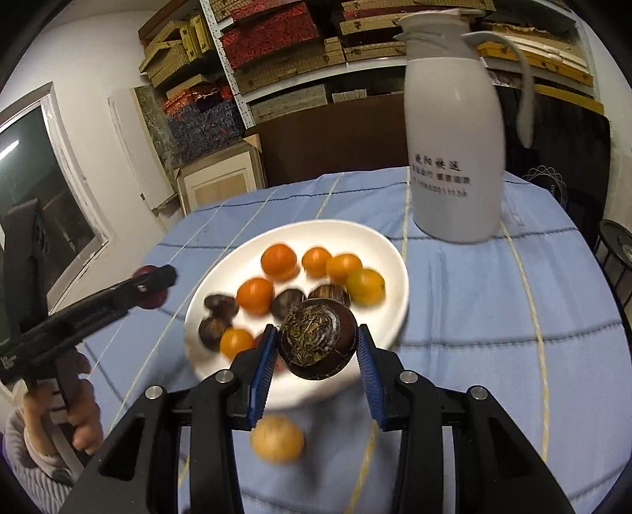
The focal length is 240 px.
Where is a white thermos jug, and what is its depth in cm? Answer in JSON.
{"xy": [454, 131], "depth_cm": 20.0}
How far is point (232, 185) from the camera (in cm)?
119.4
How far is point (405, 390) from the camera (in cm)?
7.1
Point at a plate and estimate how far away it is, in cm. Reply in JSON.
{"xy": [391, 253], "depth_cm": 25.6}
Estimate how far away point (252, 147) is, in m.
1.056
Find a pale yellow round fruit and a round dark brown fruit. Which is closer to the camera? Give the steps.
Pale yellow round fruit: pixel (277, 438), depth ≈ 14.6 cm
Round dark brown fruit: pixel (318, 344), depth ≈ 10.7 cm
Depths: 10.7 < 14.6
Closer: round dark brown fruit
